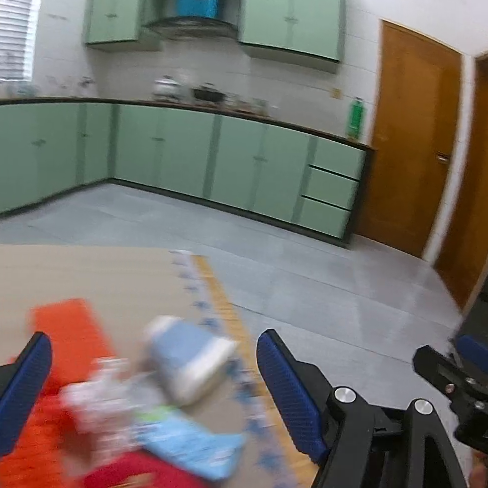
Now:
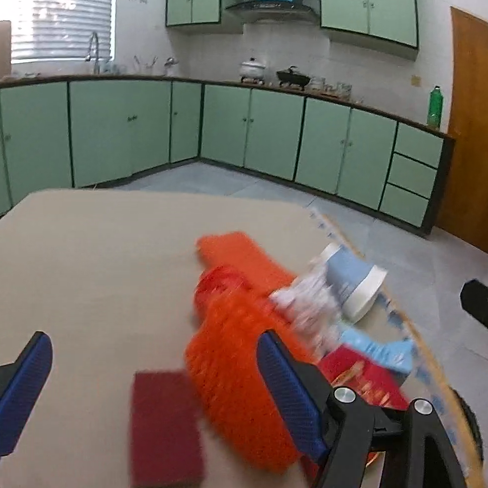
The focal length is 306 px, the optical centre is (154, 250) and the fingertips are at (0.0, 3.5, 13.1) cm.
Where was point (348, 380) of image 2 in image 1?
out of view
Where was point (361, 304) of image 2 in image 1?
[187, 387]
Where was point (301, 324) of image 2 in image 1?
[91, 425]
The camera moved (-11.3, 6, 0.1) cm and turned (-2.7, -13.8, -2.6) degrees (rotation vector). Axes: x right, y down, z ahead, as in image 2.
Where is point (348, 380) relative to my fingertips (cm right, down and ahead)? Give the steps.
Match in image 1: out of view, so can't triangulate
Depth: about 15.5 cm
Right of the camera: about 12.5 cm
Down from the camera: about 8.4 cm
Offset = (right, down, depth) - fingertips = (12.5, 8.4, 15.5) - (0.0, 3.5, 13.1) = (12.5, 4.9, 2.4) cm
Is that point where the fingertips would close? no
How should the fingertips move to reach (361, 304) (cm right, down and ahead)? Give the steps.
Match in image 1: (187, 387)
Lens distortion: too large to triangulate
Depth: about 23.5 cm
Right of the camera: about 19.4 cm
Down from the camera: about 5.0 cm
Offset = (right, down, depth) - fingertips = (19.4, 5.0, 23.5) - (0.0, 3.5, 13.1) = (19.4, 1.5, 10.4) cm
Is that point where the fingertips would close? no
